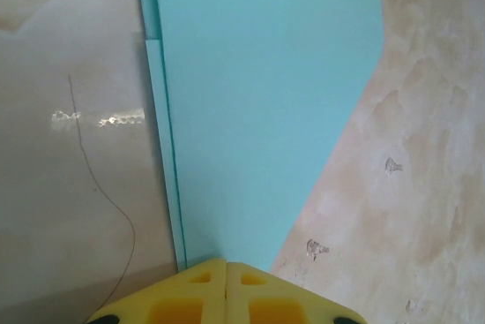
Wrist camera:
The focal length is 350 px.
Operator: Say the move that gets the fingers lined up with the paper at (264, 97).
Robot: Approximately 1.1cm right and 4.2cm up.
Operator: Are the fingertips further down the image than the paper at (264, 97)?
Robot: Yes.
